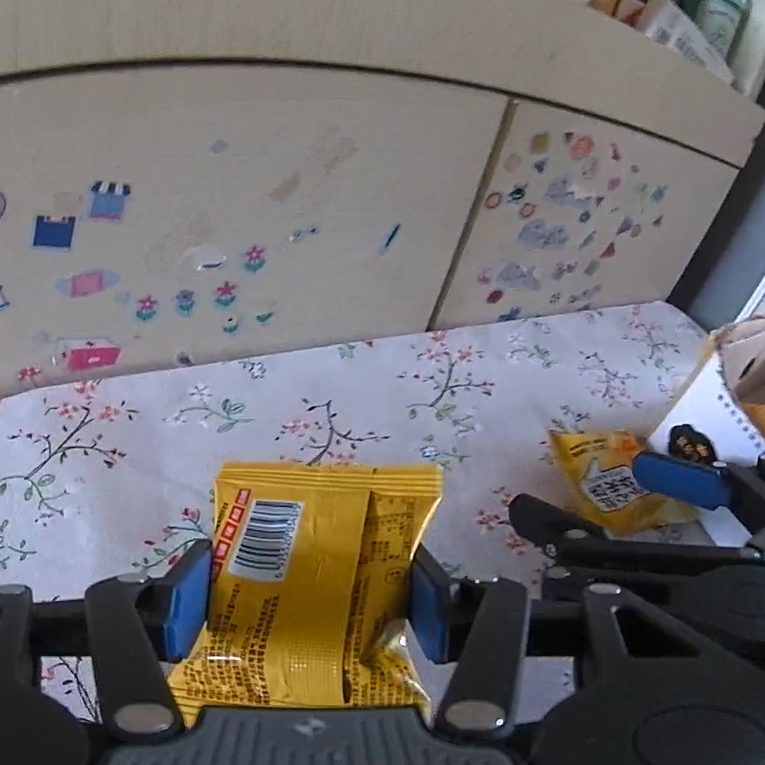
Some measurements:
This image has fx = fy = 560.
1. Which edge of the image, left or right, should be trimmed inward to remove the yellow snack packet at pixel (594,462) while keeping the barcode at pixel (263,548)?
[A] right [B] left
A
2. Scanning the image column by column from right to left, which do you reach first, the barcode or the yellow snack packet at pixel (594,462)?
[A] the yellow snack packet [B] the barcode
A
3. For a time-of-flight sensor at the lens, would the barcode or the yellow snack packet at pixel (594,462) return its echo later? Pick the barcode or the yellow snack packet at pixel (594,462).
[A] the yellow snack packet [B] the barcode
A
